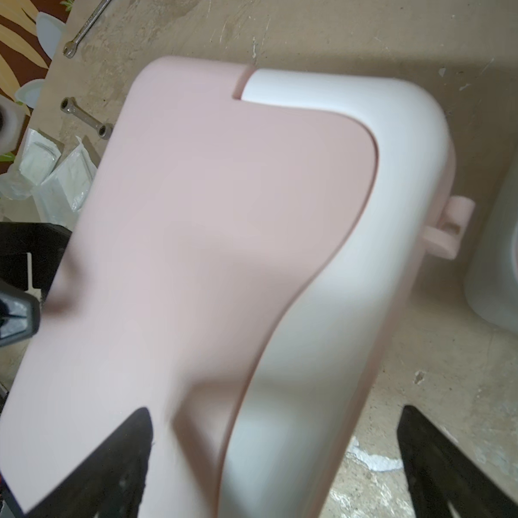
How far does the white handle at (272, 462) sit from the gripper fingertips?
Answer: 1.1 cm
